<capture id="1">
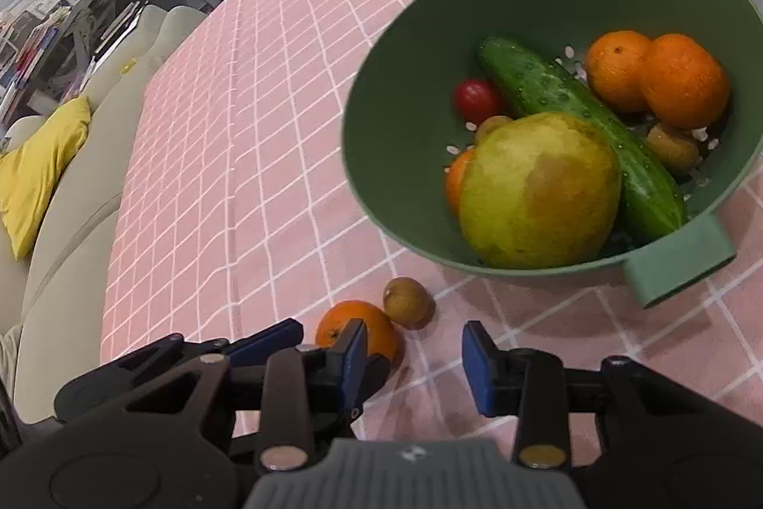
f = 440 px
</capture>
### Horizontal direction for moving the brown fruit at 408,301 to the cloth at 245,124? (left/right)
left

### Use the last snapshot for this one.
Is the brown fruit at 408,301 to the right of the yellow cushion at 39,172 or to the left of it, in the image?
right

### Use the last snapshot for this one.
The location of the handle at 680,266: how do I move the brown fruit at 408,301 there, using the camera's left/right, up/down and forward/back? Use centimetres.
7.7 cm to the right, 2.8 cm up, 11.9 cm back

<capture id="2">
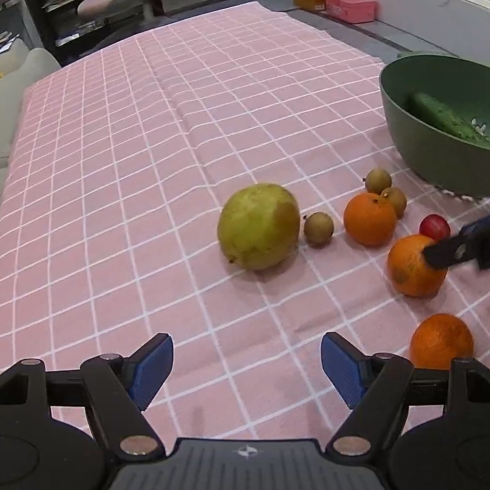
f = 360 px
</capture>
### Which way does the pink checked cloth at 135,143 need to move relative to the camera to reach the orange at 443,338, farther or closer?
closer

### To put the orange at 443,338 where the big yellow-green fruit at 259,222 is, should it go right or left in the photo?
left

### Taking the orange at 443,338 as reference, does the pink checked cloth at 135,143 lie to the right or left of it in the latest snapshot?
left

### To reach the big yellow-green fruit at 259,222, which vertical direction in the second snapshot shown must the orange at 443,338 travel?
up

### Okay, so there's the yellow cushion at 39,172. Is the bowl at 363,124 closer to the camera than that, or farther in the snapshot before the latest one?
closer

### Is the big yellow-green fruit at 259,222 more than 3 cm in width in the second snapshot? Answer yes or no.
yes

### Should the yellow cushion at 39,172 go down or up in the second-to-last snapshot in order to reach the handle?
down

